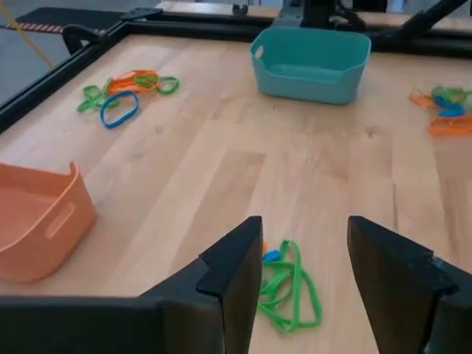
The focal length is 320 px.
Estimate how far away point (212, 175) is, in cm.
34.6
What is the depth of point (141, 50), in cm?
56.1
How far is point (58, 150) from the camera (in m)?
0.379
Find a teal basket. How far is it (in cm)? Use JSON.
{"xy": [309, 60], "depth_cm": 47.7}
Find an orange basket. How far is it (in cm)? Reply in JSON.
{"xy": [28, 215], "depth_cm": 30.8}
